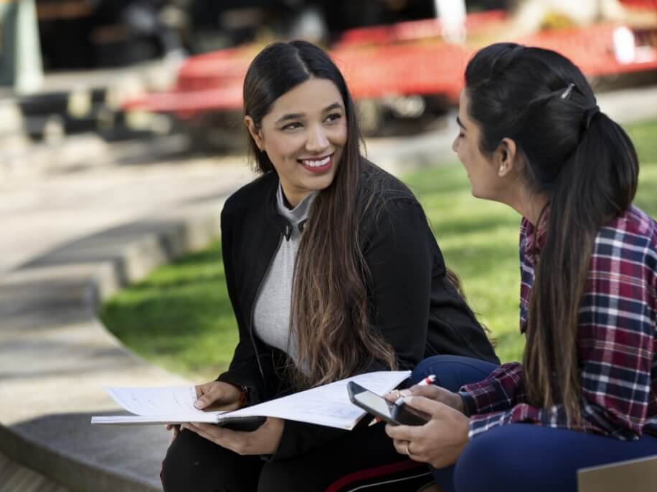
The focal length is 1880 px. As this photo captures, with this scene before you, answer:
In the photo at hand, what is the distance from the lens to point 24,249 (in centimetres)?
1439

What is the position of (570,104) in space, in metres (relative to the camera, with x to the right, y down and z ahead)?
(0.46, -0.27, 3.57)

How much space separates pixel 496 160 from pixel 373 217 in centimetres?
83

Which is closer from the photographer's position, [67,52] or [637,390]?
[637,390]

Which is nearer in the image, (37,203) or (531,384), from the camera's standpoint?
(531,384)

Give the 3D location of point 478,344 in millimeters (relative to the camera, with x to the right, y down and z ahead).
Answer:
(378, 249, 4738)

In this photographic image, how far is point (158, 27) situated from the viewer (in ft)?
112

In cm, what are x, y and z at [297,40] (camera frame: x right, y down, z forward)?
(-8, -52, 473)

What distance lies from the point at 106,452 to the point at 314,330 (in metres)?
1.51

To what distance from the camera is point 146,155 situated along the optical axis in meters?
23.3

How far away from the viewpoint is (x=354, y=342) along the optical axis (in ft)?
14.8

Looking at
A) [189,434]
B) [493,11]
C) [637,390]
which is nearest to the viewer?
[637,390]

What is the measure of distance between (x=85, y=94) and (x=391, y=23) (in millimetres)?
12240

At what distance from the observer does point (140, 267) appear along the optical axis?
38.8 feet

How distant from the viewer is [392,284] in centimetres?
443

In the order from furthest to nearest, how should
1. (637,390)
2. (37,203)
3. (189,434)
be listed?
1. (37,203)
2. (189,434)
3. (637,390)

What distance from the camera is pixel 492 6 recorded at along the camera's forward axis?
34.4 m

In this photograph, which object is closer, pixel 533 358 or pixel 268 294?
pixel 533 358

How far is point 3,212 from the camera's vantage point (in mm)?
17684

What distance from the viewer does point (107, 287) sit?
10.9 m

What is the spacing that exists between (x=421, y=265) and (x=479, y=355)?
37cm

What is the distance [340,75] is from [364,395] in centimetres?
115

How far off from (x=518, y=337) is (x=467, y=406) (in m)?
3.48
